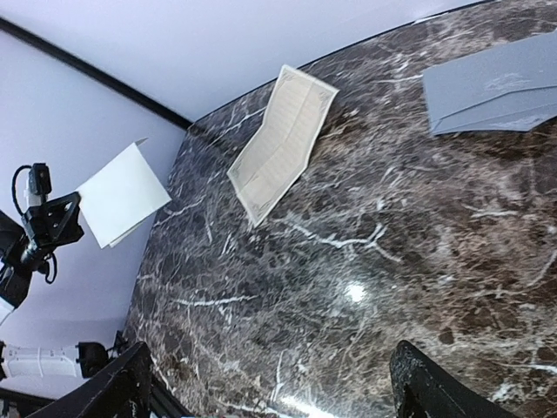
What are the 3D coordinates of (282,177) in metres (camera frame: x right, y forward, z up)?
(0.019, 0.487, 0.053)

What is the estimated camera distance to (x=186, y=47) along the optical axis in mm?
631

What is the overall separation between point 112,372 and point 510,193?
327 mm

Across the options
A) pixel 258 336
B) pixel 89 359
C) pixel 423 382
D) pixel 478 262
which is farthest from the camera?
pixel 89 359

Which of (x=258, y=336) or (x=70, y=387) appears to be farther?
(x=70, y=387)

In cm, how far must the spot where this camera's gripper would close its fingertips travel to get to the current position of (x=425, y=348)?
22.1

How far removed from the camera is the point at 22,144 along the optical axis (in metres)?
0.627

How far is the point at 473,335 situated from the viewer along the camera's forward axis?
20.9 centimetres

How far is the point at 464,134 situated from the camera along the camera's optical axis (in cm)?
28.3

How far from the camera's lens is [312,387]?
30.5 cm

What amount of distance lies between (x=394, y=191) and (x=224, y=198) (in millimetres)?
359

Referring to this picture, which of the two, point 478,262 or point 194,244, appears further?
point 194,244

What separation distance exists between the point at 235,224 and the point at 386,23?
46.5cm

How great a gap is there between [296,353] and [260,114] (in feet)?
1.579

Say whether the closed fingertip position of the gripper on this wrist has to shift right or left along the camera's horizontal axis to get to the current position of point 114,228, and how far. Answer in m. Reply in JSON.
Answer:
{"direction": "left", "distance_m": 0.222}

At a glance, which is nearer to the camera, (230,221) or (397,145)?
(397,145)

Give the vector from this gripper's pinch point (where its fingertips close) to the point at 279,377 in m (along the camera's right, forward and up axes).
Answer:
(0.011, 0.248, -0.163)

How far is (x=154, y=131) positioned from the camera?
921 mm

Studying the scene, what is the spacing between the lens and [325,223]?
0.389 m

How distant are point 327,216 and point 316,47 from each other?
37.8cm

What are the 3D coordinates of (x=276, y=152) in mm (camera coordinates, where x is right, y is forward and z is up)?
(10, 525, 101)

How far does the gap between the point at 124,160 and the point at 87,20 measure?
1.724 ft

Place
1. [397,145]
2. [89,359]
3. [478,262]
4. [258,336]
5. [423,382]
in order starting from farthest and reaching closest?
[89,359]
[258,336]
[397,145]
[478,262]
[423,382]

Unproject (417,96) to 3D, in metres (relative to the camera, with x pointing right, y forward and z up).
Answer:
(0.197, 0.348, 0.152)

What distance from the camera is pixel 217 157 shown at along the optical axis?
692mm

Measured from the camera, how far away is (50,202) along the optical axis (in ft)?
1.226

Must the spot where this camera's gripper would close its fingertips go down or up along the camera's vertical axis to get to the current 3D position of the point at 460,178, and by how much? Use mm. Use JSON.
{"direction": "up", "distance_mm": 84}
